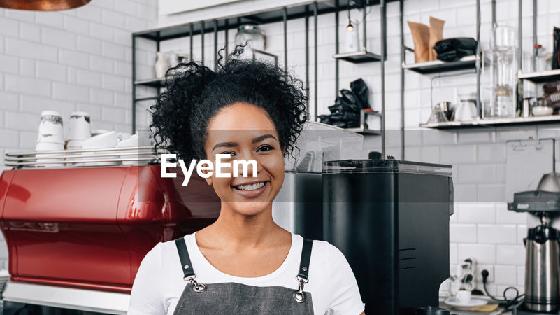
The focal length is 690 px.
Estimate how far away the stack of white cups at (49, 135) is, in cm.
226.3
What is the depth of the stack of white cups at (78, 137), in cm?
230.1
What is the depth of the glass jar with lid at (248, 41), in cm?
463.3
